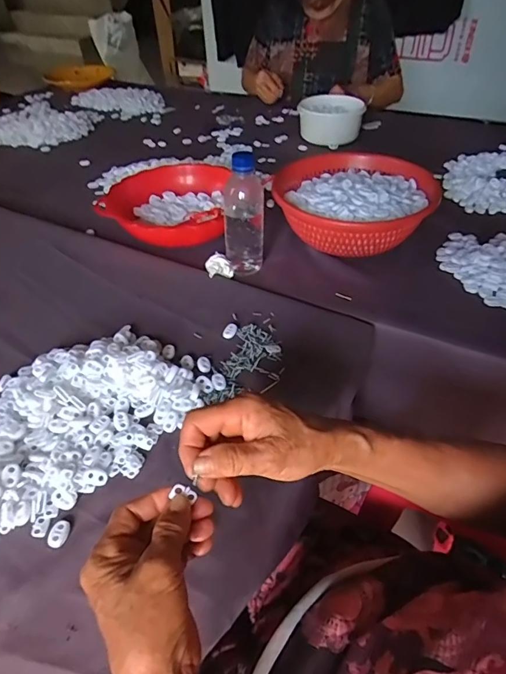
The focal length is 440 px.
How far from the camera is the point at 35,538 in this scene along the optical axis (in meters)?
0.386

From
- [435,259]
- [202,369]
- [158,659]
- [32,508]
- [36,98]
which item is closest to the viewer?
[158,659]

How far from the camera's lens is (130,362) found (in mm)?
509

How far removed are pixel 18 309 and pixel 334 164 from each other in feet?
1.925

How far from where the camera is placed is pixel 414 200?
2.302ft

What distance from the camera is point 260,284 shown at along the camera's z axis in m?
0.676

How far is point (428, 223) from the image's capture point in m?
0.765

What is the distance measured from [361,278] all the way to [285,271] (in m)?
0.119

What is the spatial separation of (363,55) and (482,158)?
617 mm

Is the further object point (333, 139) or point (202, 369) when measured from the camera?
point (333, 139)

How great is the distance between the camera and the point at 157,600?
24.0cm

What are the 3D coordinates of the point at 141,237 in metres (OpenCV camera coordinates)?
(-0.181, -0.162, 0.728)

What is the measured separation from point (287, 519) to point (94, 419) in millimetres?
227

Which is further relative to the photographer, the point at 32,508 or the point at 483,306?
the point at 483,306

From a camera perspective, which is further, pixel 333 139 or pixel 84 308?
pixel 333 139

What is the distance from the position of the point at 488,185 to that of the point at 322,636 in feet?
2.843

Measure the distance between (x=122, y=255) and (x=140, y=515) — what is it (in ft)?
1.681

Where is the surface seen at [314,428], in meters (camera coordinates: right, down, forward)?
(0.044, 0.066, 0.316)

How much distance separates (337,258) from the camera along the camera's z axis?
0.721 meters

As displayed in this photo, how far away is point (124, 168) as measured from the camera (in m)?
1.004

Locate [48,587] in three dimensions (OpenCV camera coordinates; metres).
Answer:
(-0.166, 0.204, 0.358)

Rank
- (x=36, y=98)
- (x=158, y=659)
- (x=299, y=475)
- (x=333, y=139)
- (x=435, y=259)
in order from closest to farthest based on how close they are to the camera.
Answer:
(x=158, y=659)
(x=299, y=475)
(x=435, y=259)
(x=333, y=139)
(x=36, y=98)

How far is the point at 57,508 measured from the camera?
1.322 feet
